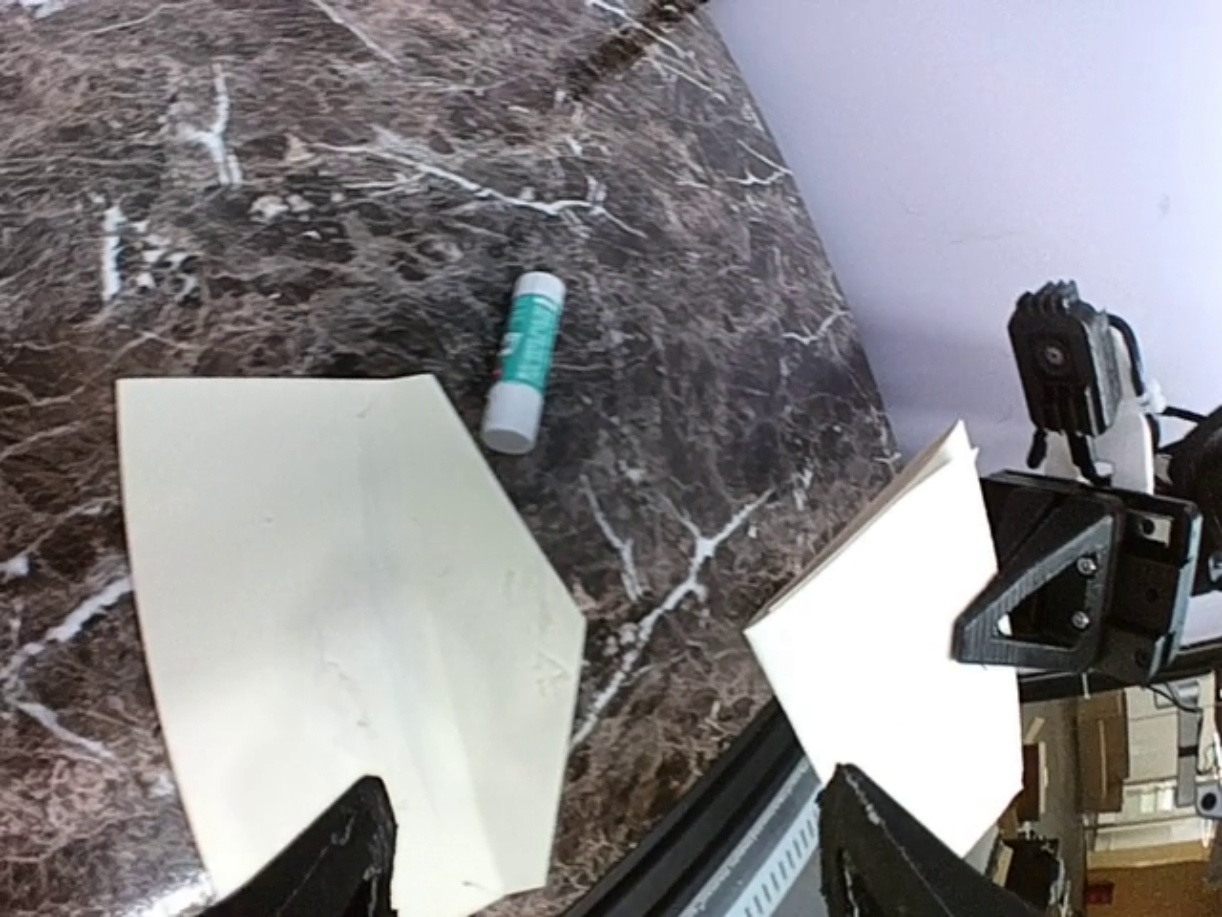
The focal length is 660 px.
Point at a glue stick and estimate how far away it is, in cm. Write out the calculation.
Position in the image: (516, 400)
Edges: (499, 357), (548, 367)
Apparent span = √((548 − 499)² + (367 − 357)²) = 50 px
Real span ≈ 2.2 cm
Distance = focal length × real span / apparent span = 660 × 2.2 / 50 = 29.0 cm
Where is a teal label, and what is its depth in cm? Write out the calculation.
Position in the image: (527, 342)
Edges: (504, 336), (552, 346)
Apparent span = √((552 − 504)² + (346 − 336)²) = 49 px
Real span ≈ 2.3 cm
Distance = focal length × real span / apparent span = 660 × 2.3 / 49 = 31.0 cm
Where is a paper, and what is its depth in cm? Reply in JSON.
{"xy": [354, 610], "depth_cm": 22.1}
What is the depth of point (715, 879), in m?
0.313
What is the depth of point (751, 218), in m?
0.556
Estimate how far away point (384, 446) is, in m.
0.247
